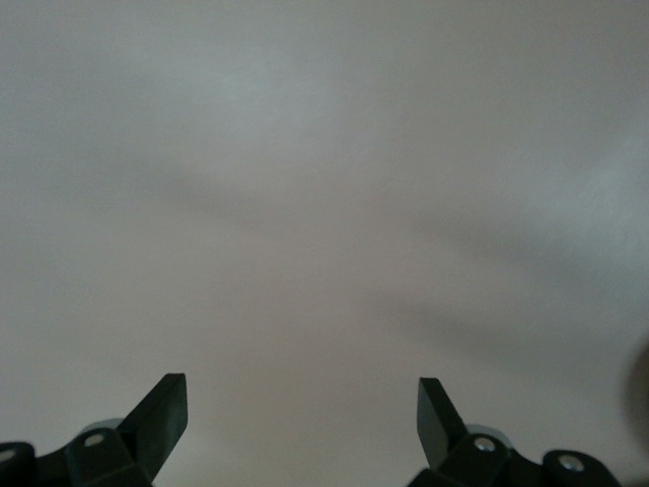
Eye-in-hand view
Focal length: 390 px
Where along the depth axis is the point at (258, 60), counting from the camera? 329 millimeters
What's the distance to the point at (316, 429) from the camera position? 385 millimeters
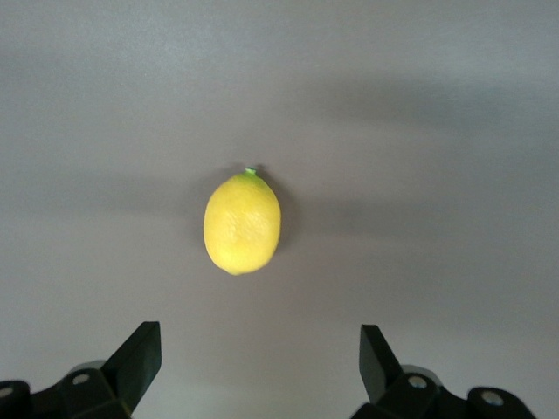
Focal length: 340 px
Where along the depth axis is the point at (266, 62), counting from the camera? 255 millimeters
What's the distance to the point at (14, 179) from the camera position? 296 millimeters
